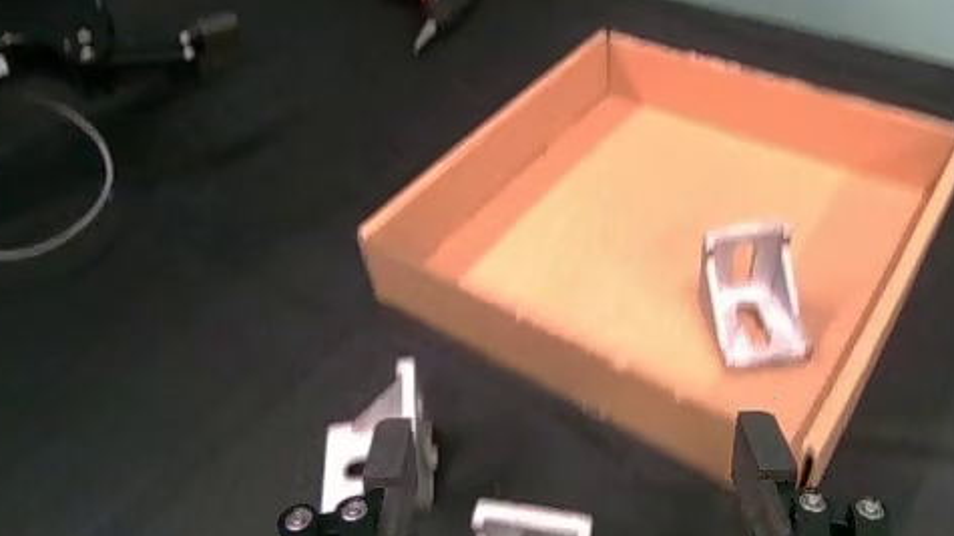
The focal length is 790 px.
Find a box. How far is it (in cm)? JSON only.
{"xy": [545, 243], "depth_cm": 38.1}
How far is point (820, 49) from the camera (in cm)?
50.2
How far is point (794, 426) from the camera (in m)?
0.293
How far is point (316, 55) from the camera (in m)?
0.551
